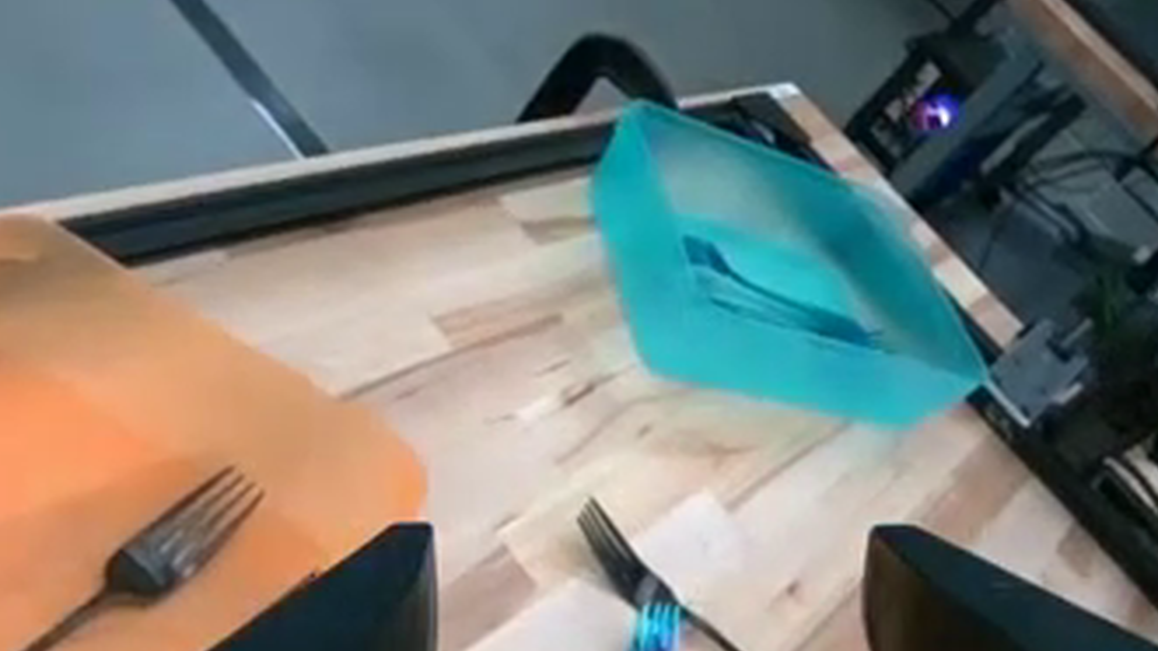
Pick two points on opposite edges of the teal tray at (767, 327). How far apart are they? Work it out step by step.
True size ≈ 27.9 cm
Edges: (597, 215), (982, 364)
Size in pixels = √((982 − 597)² + (364 − 215)²) = 413 px
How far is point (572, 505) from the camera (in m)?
0.550
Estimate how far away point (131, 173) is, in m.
1.687
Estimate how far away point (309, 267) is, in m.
0.554
